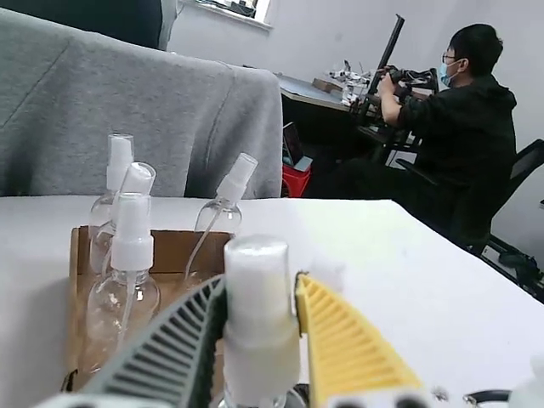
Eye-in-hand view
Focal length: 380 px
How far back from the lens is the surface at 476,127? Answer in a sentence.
Along the camera's viewing axis, the surface at 476,127 is 151cm out.

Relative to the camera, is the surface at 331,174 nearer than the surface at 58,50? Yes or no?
no

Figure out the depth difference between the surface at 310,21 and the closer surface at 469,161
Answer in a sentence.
Along the optical axis, the surface at 310,21 lies beyond the surface at 469,161 by 63cm.

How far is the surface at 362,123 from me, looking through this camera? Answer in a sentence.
The surface at 362,123 has a depth from the camera of 201cm.

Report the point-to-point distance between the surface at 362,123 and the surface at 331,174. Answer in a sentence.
The real-world distance between the surface at 362,123 and the surface at 331,174 is approximately 35cm.

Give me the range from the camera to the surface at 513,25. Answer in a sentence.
The image puts the surface at 513,25 at a depth of 222cm.

